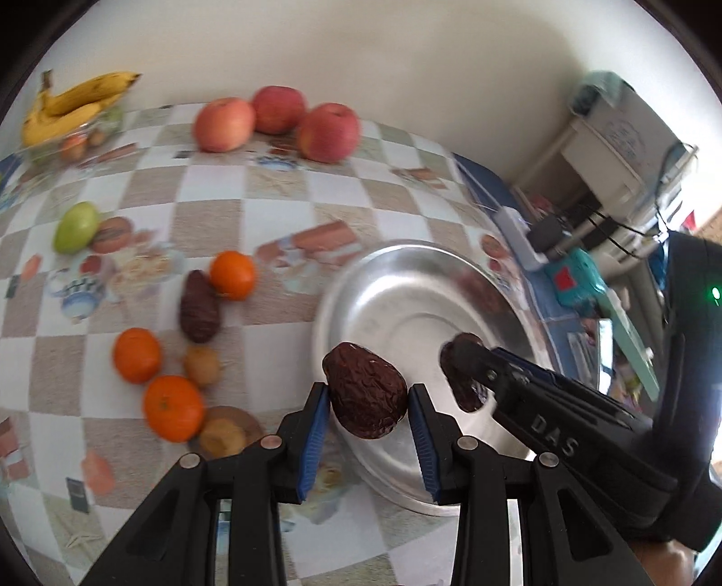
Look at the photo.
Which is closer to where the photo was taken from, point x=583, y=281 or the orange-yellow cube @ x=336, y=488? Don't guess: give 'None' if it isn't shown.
None
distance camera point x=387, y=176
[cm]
34.4 cm.
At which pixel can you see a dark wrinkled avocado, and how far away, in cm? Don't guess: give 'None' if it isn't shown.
x=366, y=392, 11.0 cm
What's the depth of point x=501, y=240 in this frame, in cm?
37.2 cm.
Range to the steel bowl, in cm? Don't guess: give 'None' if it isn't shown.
22.7 cm.
